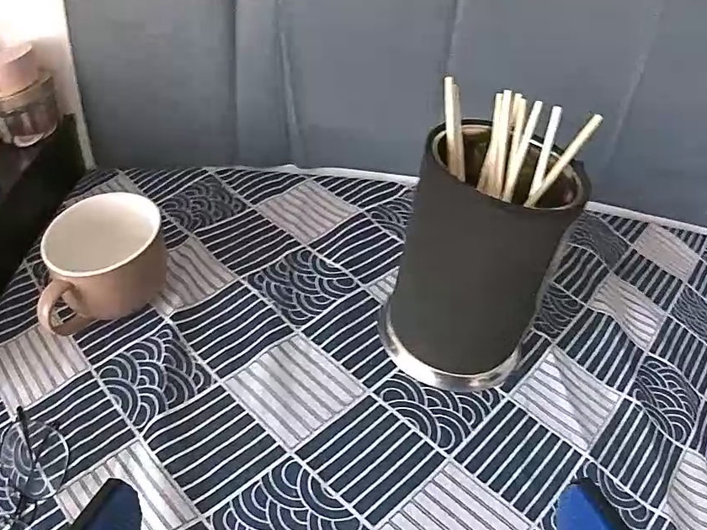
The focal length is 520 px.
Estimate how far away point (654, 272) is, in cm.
50.0
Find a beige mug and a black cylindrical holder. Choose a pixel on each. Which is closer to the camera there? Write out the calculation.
Beige mug: pixel (102, 251), depth ≈ 38.7 cm
Black cylindrical holder: pixel (457, 316), depth ≈ 33.5 cm
Compare the depths: 33.5 < 38.7
Closer: black cylindrical holder
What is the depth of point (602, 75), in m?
0.426
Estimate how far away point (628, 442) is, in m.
0.360
